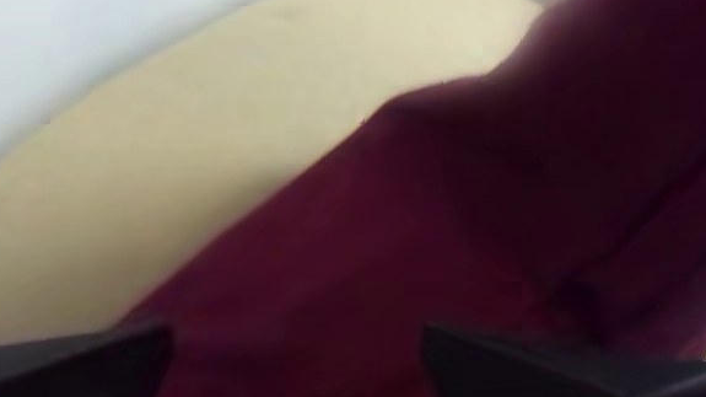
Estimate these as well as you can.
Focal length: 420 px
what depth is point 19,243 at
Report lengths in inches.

Depth: 6.9 in.

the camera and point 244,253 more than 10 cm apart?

yes

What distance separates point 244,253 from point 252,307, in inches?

Looks like 1.1 in.

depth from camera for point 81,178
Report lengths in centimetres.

Roughly 21.1 cm.

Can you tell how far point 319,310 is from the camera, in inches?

Roughly 6.5 in.

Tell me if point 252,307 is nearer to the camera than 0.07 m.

no

